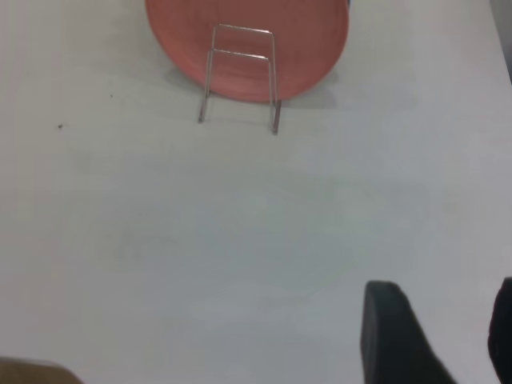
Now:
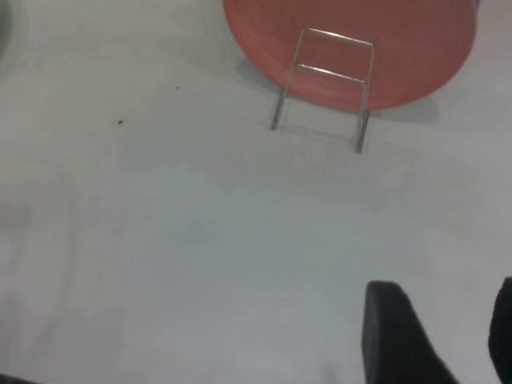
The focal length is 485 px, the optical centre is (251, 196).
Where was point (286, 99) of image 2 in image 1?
[208, 98]
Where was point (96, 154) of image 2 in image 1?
[38, 155]
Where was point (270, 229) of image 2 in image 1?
[205, 200]
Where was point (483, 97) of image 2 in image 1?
[370, 85]
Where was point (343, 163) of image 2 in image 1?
[263, 143]
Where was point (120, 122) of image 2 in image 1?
[59, 126]
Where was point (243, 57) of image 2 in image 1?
[168, 68]
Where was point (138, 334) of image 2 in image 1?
[89, 300]
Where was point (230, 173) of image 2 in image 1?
[165, 159]
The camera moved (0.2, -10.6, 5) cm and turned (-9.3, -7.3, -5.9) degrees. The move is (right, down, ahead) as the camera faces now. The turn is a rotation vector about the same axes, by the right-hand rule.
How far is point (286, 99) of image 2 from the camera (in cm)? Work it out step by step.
Match in image 1: (208, 98)
Lens distortion: small
With the camera's turn undone = (208, 98) rotated by (9.3, 7.3, 5.9) degrees = (284, 12)
Parallax in y = 12 − 99 = -87 px
Pixels from centre = 12 − 196 = -184 px
Depth = (focal length × move down − pixels from centre × move ahead) / parallax = (485 × (-10.6) − (-184) × 5) / (-87) = (-5141 − (-920)) / (-87) = -4221 / (-87) = 48.5 cm
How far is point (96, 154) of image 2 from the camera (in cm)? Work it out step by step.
Match in image 1: (38, 155)
Lens distortion: small
With the camera's turn undone = (38, 155) rotated by (9.3, 7.3, 5.9) degrees = (112, 59)
Parallax in y = 59 − 154 = -95 px
Pixels from centre = 59 − 196 = -137 px
Depth = (focal length × move down − pixels from centre × move ahead) / parallax = (485 × (-10.6) − (-137) × 5) / (-95) = (-5141 − (-685)) / (-95) = -4456 / (-95) = 46.9 cm
